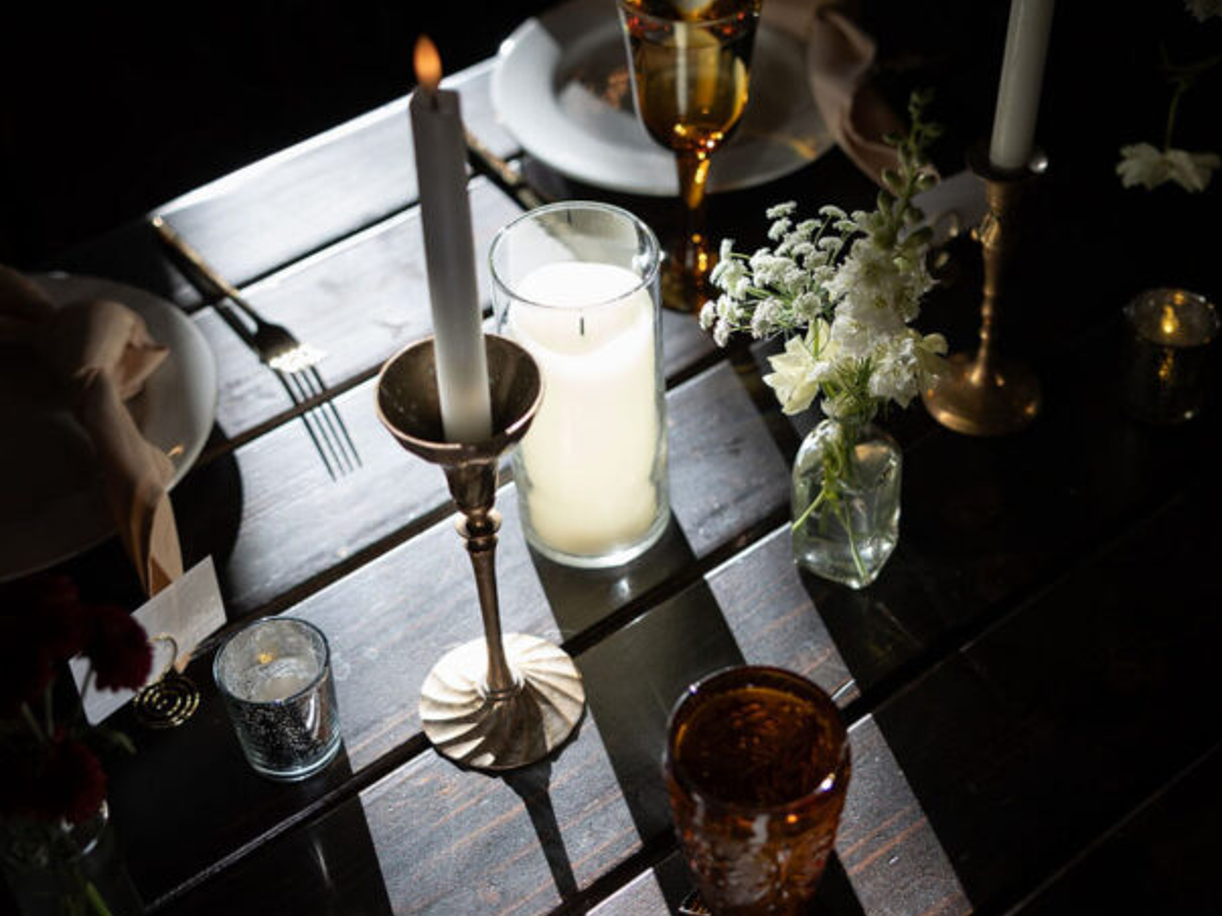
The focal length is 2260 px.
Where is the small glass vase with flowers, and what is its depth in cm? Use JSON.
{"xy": [844, 351], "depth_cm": 97.4}
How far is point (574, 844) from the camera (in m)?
0.987
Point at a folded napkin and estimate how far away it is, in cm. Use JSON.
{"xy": [785, 5], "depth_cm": 142.2}
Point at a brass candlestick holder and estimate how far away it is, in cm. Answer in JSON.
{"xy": [501, 665], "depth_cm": 101.4}
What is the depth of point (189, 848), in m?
0.993
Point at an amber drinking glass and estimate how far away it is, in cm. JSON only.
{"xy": [692, 75], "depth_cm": 120.4}
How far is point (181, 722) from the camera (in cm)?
104.7
